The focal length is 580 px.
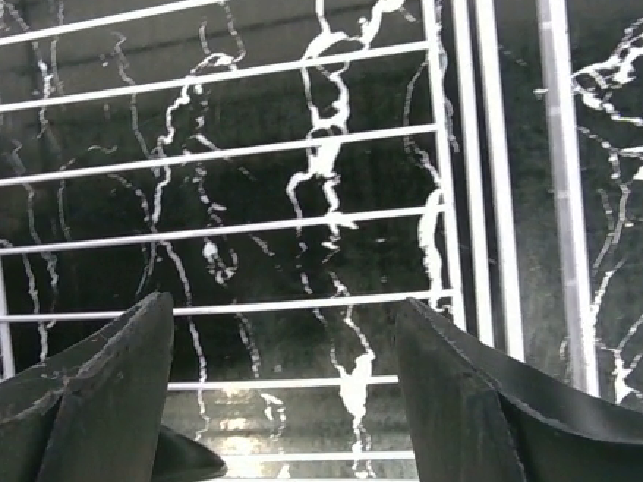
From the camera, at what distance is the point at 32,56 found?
0.253 meters

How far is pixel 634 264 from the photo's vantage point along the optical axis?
0.221m

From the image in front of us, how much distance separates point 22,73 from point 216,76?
0.094 meters

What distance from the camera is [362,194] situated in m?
0.235

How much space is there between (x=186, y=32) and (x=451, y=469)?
20.6cm

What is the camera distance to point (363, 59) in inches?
9.05

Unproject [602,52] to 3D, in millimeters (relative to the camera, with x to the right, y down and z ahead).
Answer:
(103, -70, 216)

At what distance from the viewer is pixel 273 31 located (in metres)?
0.235

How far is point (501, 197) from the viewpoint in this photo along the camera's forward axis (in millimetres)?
226

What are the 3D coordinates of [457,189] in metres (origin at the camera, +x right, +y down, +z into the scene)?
(0.053, -0.020, 0.229)

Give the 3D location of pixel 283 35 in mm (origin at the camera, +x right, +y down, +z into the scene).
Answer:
(-16, -84, 234)

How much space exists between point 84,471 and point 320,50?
18.8cm

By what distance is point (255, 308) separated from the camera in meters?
0.247

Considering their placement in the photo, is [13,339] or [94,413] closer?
[94,413]

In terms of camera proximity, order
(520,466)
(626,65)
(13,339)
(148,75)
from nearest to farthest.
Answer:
(520,466)
(626,65)
(148,75)
(13,339)

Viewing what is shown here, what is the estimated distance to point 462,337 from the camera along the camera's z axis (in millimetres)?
112

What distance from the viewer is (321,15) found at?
0.758 feet

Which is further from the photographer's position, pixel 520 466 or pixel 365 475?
pixel 365 475

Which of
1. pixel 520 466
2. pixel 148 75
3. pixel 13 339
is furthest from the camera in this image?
pixel 13 339

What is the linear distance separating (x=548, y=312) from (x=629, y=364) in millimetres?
35

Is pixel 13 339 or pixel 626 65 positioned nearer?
pixel 626 65

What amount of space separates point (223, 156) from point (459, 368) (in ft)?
0.557
